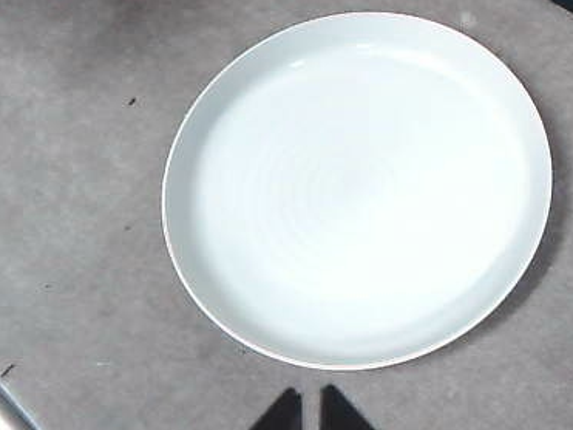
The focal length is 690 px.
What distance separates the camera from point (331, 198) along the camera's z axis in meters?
0.345

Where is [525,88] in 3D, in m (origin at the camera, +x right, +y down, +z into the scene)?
(0.113, -0.059, 0.329)

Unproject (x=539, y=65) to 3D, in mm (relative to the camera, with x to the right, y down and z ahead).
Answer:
(128, -75, 351)

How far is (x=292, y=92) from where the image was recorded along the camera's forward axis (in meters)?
0.373

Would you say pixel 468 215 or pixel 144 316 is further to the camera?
pixel 144 316

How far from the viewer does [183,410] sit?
32.5cm

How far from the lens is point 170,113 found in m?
0.390

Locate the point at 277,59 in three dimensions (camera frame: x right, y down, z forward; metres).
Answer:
(-0.005, -0.083, 0.375)

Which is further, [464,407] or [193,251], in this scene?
[193,251]

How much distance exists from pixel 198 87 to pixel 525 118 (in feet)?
0.579

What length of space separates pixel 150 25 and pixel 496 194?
0.225m

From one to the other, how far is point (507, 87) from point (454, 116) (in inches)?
1.11

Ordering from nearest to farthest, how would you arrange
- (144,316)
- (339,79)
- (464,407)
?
(464,407), (144,316), (339,79)

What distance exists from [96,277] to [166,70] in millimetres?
125

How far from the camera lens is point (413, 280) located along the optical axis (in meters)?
0.320

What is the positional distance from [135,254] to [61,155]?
8.0cm

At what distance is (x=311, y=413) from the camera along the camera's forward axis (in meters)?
0.311

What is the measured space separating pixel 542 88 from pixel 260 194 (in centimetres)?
15.0

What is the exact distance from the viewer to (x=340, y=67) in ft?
1.221

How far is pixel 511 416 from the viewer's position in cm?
29.2

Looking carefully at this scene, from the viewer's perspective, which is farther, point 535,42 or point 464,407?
point 535,42

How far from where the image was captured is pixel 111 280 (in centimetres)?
35.9

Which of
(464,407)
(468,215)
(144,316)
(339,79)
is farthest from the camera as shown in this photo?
(339,79)
